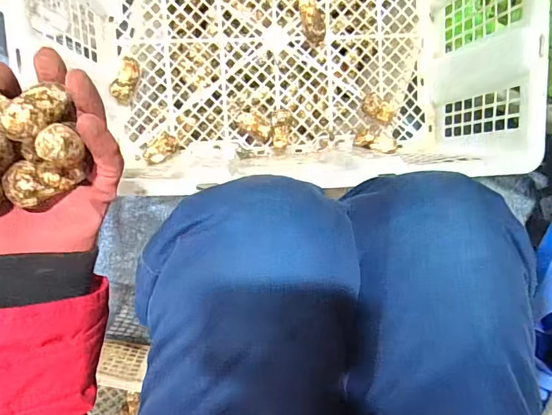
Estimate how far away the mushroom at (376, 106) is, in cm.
53.0
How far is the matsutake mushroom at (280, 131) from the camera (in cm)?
53.1
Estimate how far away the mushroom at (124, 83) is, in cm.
50.0
